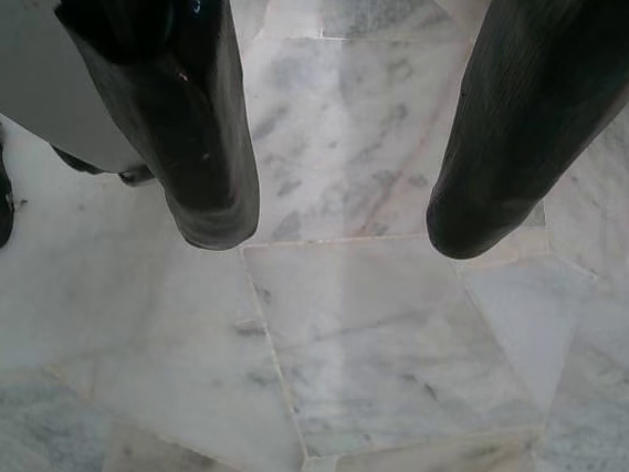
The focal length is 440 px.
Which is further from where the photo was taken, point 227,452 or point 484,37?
point 227,452

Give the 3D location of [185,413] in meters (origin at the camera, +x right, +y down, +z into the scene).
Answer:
(-0.177, 0.244, 0.588)

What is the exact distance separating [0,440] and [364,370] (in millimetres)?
492

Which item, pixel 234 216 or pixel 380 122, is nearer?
pixel 234 216

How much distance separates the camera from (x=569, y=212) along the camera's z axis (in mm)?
720

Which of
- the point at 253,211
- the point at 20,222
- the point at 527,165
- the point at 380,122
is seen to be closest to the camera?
the point at 527,165

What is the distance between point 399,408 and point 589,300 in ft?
1.203

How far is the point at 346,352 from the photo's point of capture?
25.02 inches

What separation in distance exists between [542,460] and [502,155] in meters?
0.781

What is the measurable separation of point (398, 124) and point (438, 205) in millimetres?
611

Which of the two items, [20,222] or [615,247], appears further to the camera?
[615,247]

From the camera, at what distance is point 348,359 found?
0.635 metres

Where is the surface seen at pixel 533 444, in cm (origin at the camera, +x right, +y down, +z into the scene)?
(34.4, 32.8, 67.5)

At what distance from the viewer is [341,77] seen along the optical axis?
26.11 inches

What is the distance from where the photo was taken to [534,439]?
26.60 inches

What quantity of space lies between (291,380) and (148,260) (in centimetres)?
26.2

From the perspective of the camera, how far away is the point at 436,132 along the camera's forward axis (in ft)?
2.248

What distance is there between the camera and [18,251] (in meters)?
0.565

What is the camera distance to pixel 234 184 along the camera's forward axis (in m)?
0.074

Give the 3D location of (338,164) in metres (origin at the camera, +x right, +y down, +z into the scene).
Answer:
(0.036, -0.107, 0.652)

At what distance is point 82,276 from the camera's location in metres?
0.578

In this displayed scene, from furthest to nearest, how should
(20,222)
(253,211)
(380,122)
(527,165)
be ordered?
(380,122), (20,222), (253,211), (527,165)

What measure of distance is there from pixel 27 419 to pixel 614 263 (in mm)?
916
